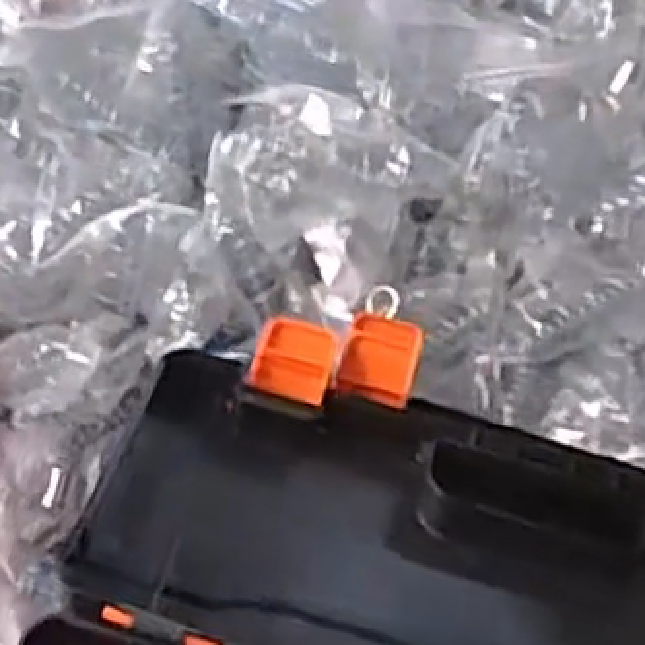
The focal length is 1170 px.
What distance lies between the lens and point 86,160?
621 millimetres

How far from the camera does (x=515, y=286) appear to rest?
2.036 ft

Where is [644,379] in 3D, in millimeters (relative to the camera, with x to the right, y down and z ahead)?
(167, 29, 625)

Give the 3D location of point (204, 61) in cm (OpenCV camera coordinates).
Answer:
(-6.6, -14.6, 64.0)

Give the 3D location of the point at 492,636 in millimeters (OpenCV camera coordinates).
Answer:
(62, 115, 449)

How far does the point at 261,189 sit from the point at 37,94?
0.447 feet

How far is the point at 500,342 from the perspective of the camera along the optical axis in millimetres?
617

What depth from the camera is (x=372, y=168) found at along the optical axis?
59.7 centimetres

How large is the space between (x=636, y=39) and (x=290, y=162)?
0.211 meters

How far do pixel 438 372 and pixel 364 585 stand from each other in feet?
0.570

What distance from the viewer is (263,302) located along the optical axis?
24.23 inches

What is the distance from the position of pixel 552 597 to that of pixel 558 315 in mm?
197

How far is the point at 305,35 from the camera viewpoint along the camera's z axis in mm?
624

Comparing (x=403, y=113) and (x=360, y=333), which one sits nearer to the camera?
(x=360, y=333)

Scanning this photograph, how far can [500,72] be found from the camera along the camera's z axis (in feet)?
2.035

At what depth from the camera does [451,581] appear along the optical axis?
46.4 cm

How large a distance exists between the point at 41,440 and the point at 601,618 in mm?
290

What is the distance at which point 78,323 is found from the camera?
0.607 metres

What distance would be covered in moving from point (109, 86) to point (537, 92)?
23.1 cm
